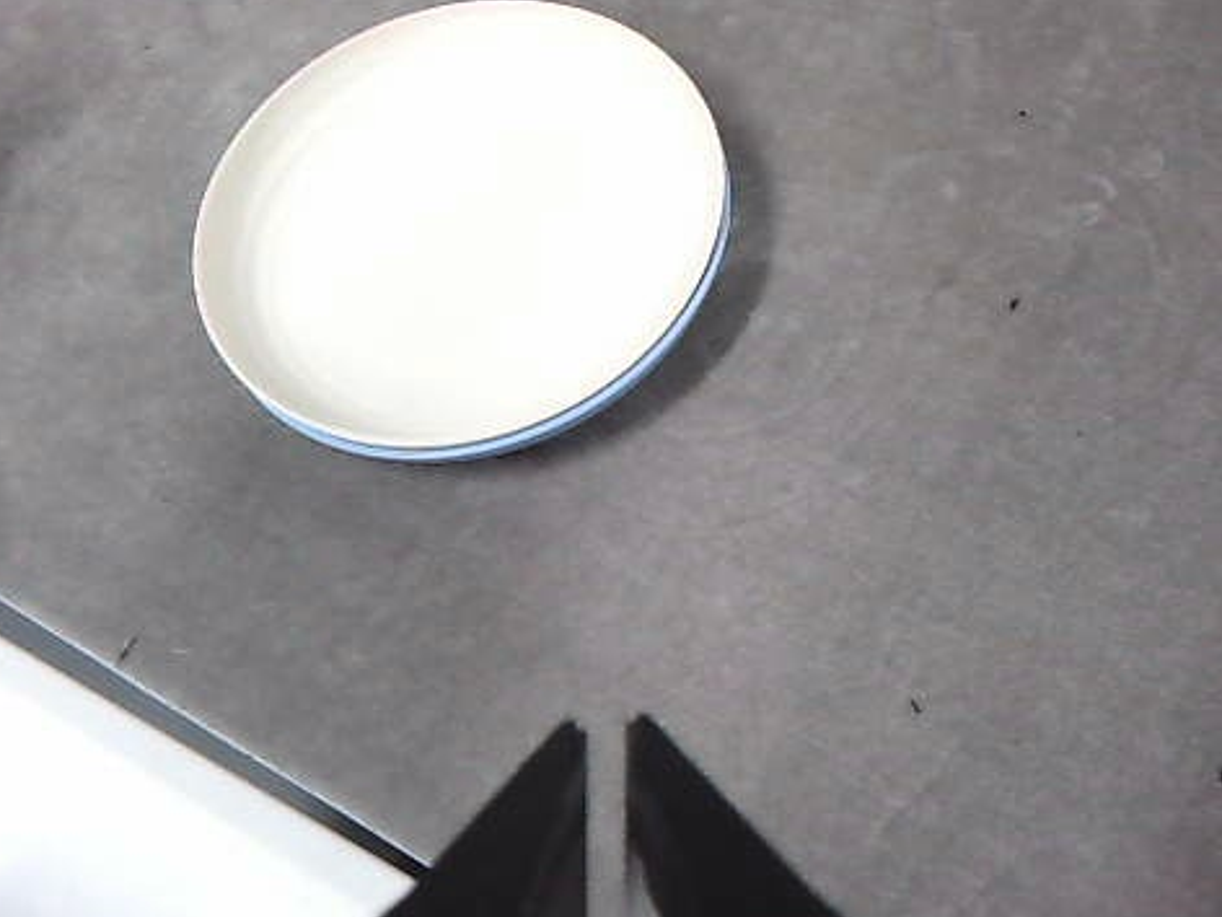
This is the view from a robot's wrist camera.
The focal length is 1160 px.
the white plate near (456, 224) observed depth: 18.2 in
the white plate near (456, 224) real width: 8.0 in
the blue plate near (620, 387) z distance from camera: 15.6 in
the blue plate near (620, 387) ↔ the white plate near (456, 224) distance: 4.5 in
